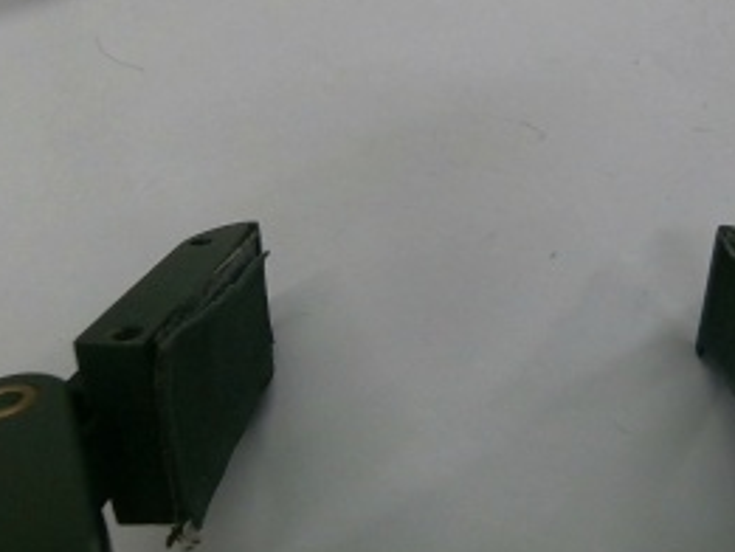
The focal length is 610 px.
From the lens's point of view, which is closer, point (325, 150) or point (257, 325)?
point (257, 325)

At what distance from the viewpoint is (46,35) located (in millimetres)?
150

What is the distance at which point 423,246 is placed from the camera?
11.5 centimetres

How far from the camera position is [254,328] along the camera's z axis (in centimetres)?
8.7

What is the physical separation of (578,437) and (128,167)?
0.331ft

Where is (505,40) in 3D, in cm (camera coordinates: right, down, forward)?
(3.2, -5.5, 13.8)

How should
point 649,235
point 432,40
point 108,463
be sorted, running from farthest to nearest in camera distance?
1. point 432,40
2. point 649,235
3. point 108,463

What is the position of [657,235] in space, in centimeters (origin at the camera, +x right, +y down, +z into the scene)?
(5.6, -0.8, 11.2)

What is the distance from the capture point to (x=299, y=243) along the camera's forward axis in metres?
0.12

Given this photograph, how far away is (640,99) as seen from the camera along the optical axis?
127 mm

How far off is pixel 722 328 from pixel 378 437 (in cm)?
5.6

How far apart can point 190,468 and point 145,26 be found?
4.61 inches

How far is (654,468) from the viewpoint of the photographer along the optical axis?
93 mm

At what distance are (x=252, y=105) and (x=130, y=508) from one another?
9.1cm

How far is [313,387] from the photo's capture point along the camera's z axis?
105 millimetres

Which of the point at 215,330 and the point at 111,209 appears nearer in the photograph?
the point at 215,330

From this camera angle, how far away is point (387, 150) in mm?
127

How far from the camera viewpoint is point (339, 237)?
118 mm

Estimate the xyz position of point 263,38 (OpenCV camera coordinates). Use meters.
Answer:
(-0.023, -0.055, 0.144)

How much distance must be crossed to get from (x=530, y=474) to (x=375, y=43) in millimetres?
100

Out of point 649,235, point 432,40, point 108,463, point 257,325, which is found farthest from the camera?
point 432,40

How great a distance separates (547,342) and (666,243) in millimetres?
32
